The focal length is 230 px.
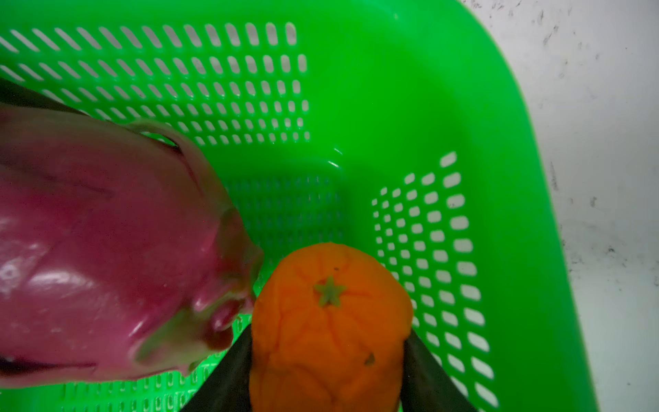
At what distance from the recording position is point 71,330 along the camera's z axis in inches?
2.74

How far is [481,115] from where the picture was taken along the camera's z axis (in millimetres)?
74

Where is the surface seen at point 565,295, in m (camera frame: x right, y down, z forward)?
(0.063, 0.023, 0.061)

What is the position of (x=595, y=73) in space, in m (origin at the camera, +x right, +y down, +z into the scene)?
(0.223, -0.101, 0.191)

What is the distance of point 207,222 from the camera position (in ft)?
0.30

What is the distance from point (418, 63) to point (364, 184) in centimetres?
7.6

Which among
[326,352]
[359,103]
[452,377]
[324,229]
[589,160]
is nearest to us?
[326,352]

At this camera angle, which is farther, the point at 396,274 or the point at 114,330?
the point at 396,274

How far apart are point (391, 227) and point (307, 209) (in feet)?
0.19

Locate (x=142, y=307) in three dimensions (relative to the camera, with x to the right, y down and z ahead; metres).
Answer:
(-0.060, 0.031, 0.075)

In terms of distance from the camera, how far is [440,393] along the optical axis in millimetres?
63

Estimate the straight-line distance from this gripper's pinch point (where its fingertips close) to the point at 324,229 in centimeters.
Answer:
7.1

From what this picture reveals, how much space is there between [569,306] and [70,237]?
0.14m

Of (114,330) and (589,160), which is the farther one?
(589,160)

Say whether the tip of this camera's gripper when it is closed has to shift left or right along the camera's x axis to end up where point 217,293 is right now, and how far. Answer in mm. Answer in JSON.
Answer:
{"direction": "left", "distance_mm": 45}

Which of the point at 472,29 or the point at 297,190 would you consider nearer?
the point at 472,29

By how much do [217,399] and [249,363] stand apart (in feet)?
0.06

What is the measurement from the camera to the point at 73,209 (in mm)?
68

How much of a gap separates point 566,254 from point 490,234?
155 millimetres

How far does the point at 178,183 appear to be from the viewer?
8.7cm

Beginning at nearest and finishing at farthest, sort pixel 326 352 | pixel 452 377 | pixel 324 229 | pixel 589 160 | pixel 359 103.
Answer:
pixel 326 352
pixel 452 377
pixel 359 103
pixel 324 229
pixel 589 160

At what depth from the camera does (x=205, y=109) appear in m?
0.12

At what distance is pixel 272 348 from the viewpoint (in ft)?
0.24

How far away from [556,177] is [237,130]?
0.23 m

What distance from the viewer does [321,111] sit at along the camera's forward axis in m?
0.13

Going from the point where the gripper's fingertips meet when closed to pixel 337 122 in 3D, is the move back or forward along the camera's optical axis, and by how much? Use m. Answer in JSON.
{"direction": "forward", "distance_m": 0.038}

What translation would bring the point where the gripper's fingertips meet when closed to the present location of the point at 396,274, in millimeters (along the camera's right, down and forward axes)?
(37, -15, 31)
